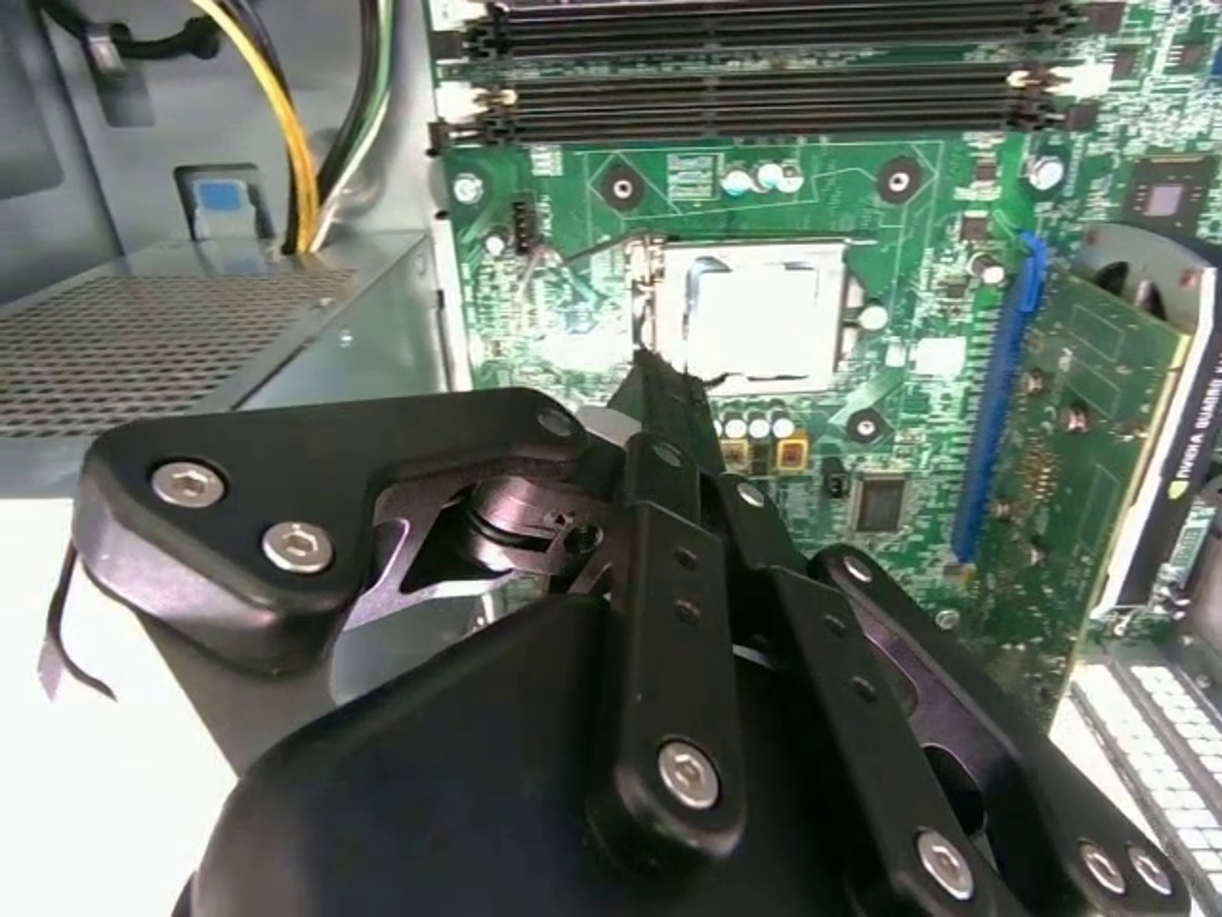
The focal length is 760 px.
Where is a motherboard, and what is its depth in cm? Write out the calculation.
Position in the image: (829, 205)
Opposite edges: (468, 358), (1182, 358)
Apparent span = 1182 - 468 = 714 px
Actual span: about 18.2 cm
Depth = focal length * actual span / apparent span = 760 * 18.2 / 714 = 19.4 cm
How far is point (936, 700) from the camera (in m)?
0.103
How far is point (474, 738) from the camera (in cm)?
6.5
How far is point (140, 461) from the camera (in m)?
0.071
